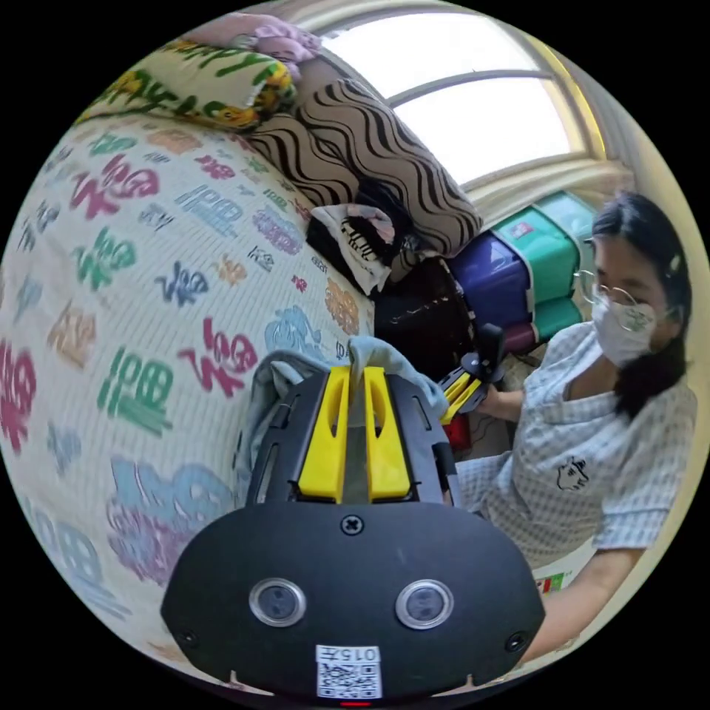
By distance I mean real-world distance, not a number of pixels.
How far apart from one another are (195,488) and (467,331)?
1.023 m

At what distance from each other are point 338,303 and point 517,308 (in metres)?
0.835

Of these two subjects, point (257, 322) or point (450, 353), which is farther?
point (450, 353)

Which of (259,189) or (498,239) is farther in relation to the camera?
(498,239)

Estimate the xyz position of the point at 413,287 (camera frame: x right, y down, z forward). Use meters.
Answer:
(0.257, -0.349, 0.906)

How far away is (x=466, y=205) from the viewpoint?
73.1 cm

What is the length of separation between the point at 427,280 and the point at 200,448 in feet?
3.156

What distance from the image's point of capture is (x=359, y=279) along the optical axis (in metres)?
0.681

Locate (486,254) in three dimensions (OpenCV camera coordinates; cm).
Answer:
(60.0, -50.5, 77.7)

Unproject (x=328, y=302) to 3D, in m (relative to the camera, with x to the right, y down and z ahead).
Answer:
(-0.078, -0.156, 0.518)

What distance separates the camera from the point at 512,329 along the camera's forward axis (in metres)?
0.874

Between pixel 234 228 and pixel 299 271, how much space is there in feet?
0.620

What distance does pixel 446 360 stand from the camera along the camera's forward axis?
104.8 centimetres

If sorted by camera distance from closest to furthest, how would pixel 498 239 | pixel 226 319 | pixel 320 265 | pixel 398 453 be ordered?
pixel 398 453 < pixel 226 319 < pixel 320 265 < pixel 498 239

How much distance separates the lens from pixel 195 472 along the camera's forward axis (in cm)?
17.7

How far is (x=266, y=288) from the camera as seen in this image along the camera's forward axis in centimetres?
36.5

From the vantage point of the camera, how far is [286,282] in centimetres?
41.6

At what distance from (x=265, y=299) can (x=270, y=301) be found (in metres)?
0.011

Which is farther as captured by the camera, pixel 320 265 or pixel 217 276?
pixel 320 265

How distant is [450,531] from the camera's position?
42mm

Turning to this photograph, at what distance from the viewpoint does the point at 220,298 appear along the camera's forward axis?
0.274 metres

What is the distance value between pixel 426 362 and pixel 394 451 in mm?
1034

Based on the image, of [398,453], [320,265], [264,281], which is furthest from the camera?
[320,265]
